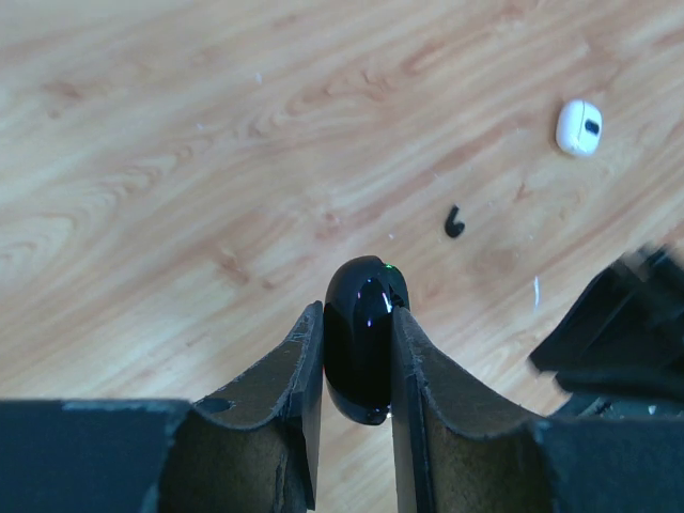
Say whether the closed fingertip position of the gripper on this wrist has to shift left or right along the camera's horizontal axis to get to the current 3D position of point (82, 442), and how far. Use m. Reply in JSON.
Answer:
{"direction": "left", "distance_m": 0.024}

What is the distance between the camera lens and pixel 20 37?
35.2cm

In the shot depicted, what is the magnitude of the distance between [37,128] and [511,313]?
428 millimetres

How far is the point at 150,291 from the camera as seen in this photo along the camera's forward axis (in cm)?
36.5

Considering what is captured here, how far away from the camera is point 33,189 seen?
34.9cm

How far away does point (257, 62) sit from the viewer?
0.39 metres

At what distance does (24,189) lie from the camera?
347 millimetres

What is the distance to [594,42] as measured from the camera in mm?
483

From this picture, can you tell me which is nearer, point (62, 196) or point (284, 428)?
point (284, 428)

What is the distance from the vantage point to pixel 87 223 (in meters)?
0.36

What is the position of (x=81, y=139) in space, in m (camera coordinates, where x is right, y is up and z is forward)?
(-0.197, 0.089, 0.358)

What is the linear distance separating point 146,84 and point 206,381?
239 millimetres

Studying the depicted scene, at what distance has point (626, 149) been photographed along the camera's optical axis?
0.49 m

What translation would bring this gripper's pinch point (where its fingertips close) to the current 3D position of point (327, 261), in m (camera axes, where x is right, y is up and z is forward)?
(-0.018, 0.015, 0.251)

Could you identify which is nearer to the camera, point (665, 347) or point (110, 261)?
point (665, 347)

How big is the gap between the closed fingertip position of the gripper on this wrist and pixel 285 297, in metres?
0.25

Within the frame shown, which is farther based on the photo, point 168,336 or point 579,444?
point 168,336

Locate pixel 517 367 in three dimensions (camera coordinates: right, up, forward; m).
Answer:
(0.172, -0.108, 0.441)

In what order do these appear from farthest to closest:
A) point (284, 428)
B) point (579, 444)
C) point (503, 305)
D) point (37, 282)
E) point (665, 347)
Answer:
point (503, 305), point (37, 282), point (665, 347), point (284, 428), point (579, 444)

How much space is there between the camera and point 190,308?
37.1 cm

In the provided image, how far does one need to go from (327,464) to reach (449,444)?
14.37 inches

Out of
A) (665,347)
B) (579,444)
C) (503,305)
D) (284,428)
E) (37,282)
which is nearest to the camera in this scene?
(579,444)

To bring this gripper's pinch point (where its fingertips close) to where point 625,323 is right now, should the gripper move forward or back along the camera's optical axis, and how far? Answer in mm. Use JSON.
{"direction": "forward", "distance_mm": 94}

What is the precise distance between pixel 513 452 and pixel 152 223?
0.37 m

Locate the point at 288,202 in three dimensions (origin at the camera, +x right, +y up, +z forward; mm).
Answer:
(-45, 46, 394)

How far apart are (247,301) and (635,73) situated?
48.3cm

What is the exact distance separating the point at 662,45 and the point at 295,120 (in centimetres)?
43.7
